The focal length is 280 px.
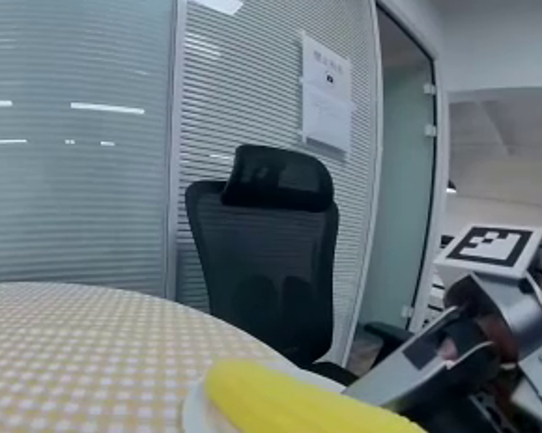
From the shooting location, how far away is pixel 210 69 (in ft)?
3.12

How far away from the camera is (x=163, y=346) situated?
0.28 metres

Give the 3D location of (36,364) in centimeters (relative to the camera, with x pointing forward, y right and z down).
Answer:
(18.0, -22.1, 13.3)

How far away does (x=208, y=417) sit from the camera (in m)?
0.17

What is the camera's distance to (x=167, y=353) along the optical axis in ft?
0.85

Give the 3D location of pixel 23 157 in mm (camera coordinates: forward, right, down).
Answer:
(576, -612, -204)

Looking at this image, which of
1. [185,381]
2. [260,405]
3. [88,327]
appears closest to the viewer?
[260,405]

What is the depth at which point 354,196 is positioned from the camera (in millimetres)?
1475

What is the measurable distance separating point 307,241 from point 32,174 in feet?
2.68

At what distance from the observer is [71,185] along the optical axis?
0.66 m

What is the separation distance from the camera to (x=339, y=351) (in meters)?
1.51

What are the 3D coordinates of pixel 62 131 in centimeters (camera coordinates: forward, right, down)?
(64.7, -52.8, -26.9)

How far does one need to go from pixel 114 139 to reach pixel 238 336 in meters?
0.69

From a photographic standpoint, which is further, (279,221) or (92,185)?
(279,221)

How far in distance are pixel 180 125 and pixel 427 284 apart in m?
2.18

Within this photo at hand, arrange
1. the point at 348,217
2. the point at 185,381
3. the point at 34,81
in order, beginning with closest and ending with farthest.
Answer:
the point at 185,381 < the point at 34,81 < the point at 348,217

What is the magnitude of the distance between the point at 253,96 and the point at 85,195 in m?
0.68

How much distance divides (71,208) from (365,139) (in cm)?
137.6

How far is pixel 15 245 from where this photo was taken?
1.795 ft

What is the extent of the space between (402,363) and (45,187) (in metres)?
0.82

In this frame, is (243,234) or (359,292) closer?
(243,234)

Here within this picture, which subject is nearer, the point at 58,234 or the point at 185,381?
the point at 185,381

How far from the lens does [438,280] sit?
2.46m
